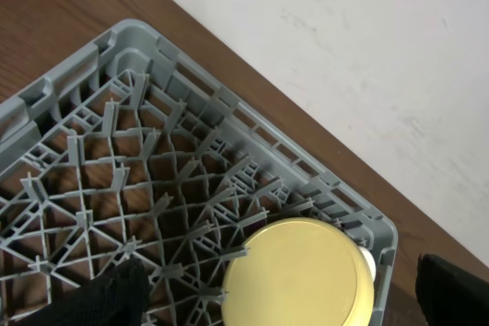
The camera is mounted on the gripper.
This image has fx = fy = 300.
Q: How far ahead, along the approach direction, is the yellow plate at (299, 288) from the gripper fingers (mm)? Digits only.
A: 168
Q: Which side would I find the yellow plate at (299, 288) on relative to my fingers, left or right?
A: right
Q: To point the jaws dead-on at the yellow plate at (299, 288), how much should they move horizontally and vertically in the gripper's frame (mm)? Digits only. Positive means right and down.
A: 24, 197
